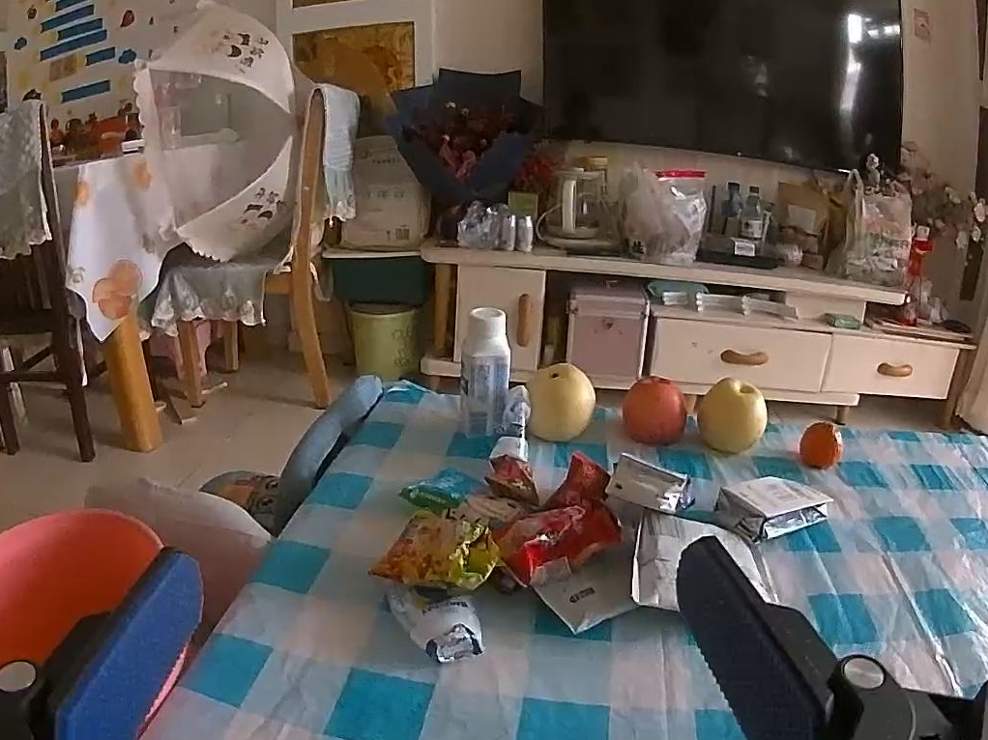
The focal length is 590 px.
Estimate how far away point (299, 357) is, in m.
2.021
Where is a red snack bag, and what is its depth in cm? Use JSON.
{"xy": [589, 473], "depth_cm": 49.4}
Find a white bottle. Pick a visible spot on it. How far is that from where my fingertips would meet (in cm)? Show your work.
Where the fingertips would meet: at (437, 536), depth ≈ 13.1 cm
White bottle: at (486, 351), depth ≈ 59.7 cm
Ahead = object depth - fingertip depth = 59.7 - 13.1 = 46.6 cm
Right of the fingertips ≈ 4.9 cm
Down from the fingertips ≈ -6.6 cm
Total distance = √(ahead² + right² + down²) = √(46.6² + 4.9² + (-6.6)²) = 47.3 cm
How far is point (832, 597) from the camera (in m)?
0.376
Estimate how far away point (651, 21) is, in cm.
142.3
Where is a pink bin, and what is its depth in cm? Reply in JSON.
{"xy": [46, 573], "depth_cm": 39.1}
